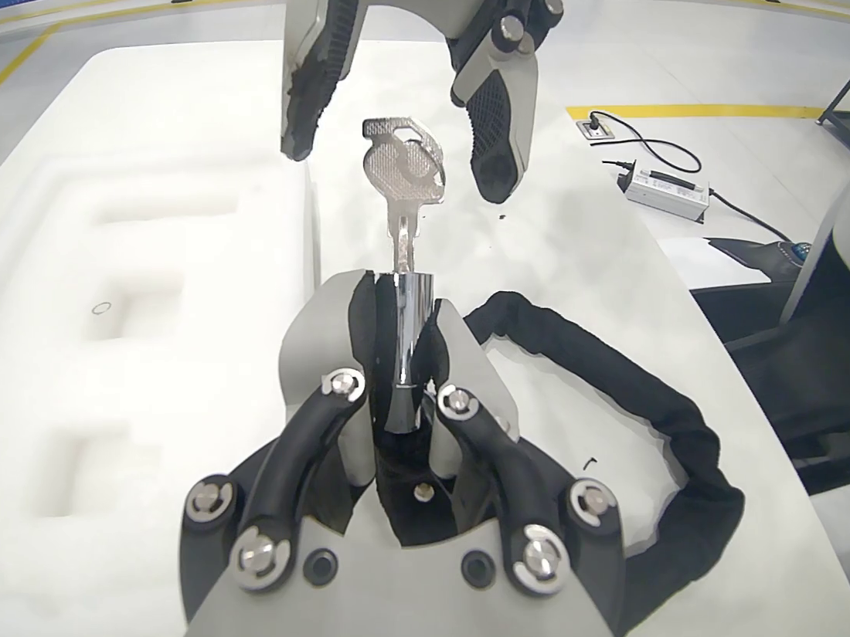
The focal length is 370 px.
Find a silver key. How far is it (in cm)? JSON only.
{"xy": [405, 172], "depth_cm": 11.4}
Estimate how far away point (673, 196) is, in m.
1.133
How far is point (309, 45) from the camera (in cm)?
9.6
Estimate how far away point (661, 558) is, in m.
0.163
